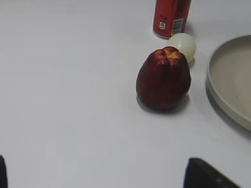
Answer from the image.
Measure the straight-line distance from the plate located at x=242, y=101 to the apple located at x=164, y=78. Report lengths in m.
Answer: The distance is about 0.131 metres.
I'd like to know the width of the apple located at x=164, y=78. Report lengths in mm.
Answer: That'd be about 71 millimetres.
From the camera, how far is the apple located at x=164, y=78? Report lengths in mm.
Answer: About 418 millimetres.
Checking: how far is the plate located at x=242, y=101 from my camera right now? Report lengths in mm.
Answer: About 458 millimetres.
